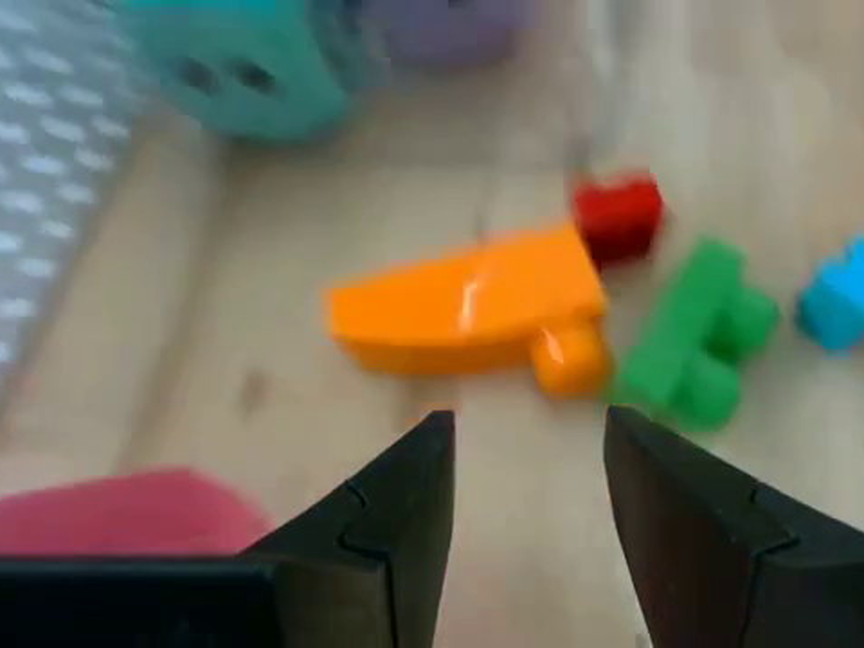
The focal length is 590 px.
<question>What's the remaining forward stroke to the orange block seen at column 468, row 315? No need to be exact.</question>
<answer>I'd say 0.09 meters.</answer>
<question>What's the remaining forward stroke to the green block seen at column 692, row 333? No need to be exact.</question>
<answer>I'd say 0.08 meters.</answer>
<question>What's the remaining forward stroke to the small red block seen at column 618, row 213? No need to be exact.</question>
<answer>I'd say 0.12 meters.</answer>
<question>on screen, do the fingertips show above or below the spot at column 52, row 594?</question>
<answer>In the photo, the fingertips are above the spot at column 52, row 594.</answer>
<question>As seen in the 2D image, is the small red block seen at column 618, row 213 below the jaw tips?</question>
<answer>No.</answer>
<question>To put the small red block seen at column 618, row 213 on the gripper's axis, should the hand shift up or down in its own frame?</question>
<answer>It's up in the gripper's frame.</answer>
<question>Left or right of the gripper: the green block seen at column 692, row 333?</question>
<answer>Right, I think.</answer>
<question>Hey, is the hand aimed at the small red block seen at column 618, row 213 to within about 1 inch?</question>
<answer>no</answer>
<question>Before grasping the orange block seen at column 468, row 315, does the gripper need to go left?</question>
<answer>yes</answer>
